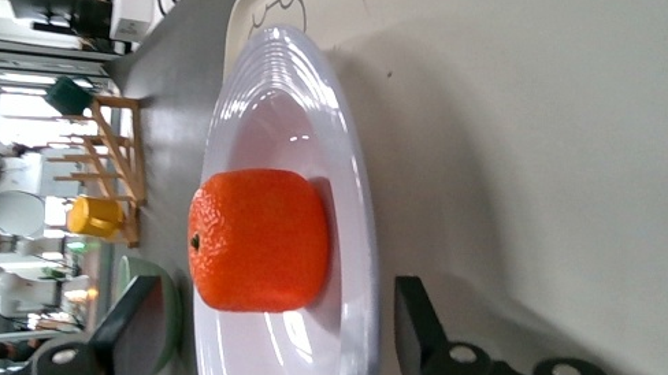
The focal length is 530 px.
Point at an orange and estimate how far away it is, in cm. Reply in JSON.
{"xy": [260, 241], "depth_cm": 22.1}
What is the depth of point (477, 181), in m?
0.17
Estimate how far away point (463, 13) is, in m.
0.18
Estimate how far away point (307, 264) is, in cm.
22.9
